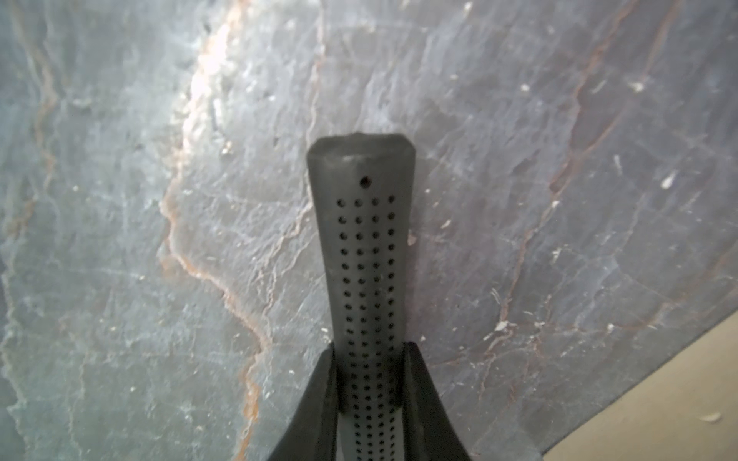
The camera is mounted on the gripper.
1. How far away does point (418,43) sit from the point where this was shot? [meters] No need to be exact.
Around 0.07 meters.
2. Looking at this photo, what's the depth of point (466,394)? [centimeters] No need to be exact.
Around 11 centimeters.
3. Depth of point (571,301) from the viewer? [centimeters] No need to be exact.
Around 10 centimeters.
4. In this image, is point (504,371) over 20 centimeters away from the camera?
No.
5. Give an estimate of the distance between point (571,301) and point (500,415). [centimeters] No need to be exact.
Around 6 centimeters.
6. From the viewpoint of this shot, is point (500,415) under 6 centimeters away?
No.
